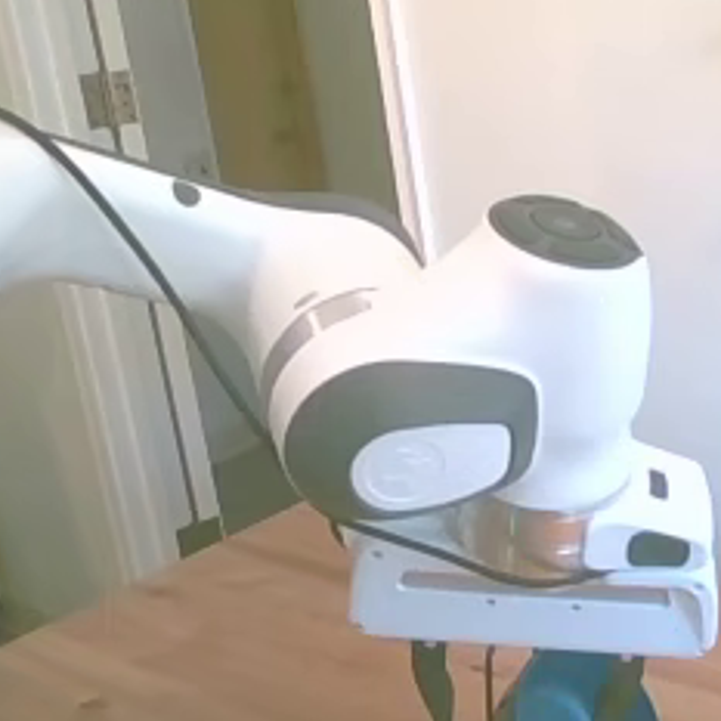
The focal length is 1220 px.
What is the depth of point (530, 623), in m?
0.65
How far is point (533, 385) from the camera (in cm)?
52.2
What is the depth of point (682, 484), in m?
0.62
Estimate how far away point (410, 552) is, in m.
0.62
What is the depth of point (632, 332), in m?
0.53
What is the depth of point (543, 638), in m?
0.65
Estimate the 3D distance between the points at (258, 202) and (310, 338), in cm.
10.3
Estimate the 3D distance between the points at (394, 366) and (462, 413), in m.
0.03
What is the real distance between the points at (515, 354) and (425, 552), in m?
0.15
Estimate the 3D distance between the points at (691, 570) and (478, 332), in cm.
18.7
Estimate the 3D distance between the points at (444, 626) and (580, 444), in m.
0.16
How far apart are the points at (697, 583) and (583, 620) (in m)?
0.07
